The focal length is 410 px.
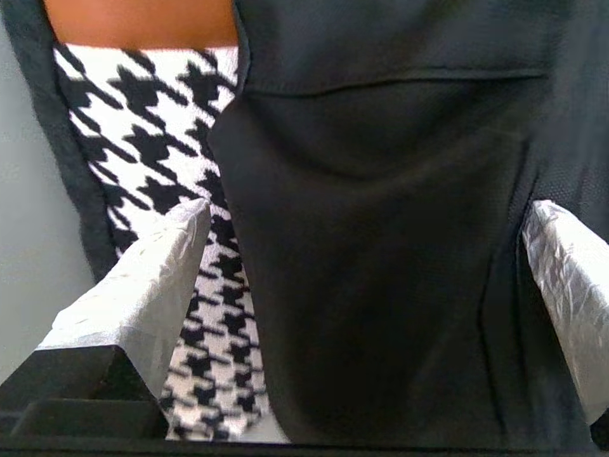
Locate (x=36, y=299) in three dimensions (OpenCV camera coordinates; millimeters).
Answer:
(-113, 30, 180)

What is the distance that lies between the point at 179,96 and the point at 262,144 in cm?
6.0

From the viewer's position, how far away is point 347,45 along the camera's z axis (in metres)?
0.096

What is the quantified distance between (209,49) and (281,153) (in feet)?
0.199

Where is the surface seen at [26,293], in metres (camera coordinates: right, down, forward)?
(-0.115, 0.027, 0.176)

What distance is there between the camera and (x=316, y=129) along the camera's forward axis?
10.1 centimetres

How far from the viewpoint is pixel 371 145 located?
0.326 feet

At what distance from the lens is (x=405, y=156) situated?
98 millimetres

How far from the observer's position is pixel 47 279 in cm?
18.4

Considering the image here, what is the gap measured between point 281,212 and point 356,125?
0.028 metres

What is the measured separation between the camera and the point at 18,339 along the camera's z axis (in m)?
0.176

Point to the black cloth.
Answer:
[377,253]

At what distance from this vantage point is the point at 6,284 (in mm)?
168

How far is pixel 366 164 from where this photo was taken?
0.099m
